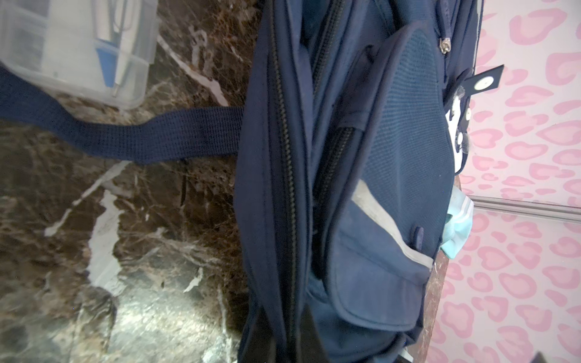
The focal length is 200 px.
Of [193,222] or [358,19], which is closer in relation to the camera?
[358,19]

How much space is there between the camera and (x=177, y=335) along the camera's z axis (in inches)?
4.97

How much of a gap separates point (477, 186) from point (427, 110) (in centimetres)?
77.4

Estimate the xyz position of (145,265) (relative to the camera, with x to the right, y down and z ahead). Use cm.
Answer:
(-7.6, 4.3, 11.2)

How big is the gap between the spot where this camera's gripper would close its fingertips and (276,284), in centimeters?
3.2

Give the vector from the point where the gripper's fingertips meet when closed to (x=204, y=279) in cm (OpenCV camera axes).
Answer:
(-5.1, 1.0, 4.0)

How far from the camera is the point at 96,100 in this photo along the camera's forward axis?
91mm

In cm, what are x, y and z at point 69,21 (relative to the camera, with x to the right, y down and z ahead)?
(-8.4, -5.9, 8.0)

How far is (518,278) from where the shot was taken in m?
0.602

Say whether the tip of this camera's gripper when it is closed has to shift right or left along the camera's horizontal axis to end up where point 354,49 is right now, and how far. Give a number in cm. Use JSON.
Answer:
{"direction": "right", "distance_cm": 3.6}

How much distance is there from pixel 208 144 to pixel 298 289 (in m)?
0.093

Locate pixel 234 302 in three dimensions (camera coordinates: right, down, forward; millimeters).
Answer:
(-36, 84, 151)

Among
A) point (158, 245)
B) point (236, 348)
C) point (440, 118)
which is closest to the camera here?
point (158, 245)

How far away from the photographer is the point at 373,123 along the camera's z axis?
0.093 m

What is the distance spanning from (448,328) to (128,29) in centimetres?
93.9

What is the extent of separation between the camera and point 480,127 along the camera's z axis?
53.6cm

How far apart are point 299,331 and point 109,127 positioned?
115mm

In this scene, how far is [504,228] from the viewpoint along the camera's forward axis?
0.673 metres

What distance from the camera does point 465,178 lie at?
69.0cm

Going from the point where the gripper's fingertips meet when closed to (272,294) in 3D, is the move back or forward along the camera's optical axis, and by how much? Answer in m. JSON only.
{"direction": "back", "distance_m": 0.025}

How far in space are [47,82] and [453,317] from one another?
0.950 metres

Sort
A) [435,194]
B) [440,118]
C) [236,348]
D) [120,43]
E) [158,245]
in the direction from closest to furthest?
[120,43]
[158,245]
[236,348]
[440,118]
[435,194]

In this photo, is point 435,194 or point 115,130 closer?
point 115,130

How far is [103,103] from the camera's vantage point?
93 millimetres

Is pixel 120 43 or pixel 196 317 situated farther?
pixel 196 317

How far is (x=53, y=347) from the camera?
0.301ft
